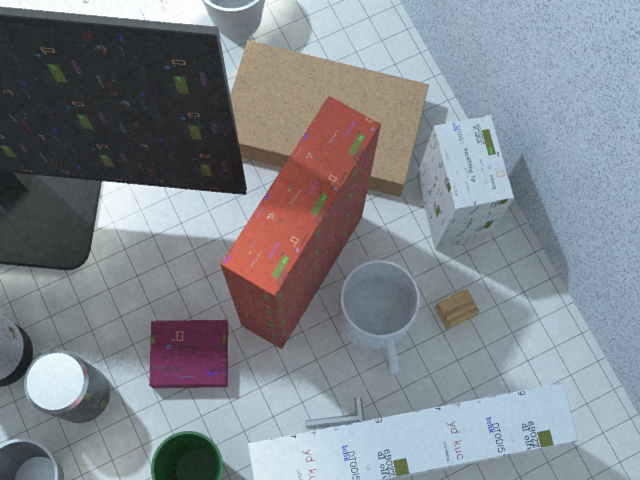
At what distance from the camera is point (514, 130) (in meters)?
1.06

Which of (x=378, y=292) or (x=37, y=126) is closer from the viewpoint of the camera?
(x=37, y=126)

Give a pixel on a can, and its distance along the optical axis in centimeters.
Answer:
[66, 387], 96.6 centimeters

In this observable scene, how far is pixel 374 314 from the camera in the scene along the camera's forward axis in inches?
43.78

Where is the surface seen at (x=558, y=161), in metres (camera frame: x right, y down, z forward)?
(0.249, -0.082, 0.986)

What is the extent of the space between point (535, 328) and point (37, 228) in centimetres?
60.4

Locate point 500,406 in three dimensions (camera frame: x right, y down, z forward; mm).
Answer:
(169, 156, 885)

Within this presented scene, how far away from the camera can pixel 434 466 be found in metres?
0.87

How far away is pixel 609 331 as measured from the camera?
1.06 meters

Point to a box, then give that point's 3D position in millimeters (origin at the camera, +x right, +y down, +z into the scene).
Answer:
[189,354], at (-148, 130, 1070)

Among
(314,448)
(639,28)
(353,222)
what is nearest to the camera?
(639,28)

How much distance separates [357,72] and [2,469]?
24.05 inches

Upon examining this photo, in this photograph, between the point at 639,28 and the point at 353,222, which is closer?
the point at 639,28

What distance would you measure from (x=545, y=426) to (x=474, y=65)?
429 millimetres

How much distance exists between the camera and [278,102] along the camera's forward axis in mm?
1136

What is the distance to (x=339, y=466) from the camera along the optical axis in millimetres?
868

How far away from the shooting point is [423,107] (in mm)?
1138

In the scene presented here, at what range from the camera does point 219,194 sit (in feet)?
3.78

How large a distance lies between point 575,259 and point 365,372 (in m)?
0.27
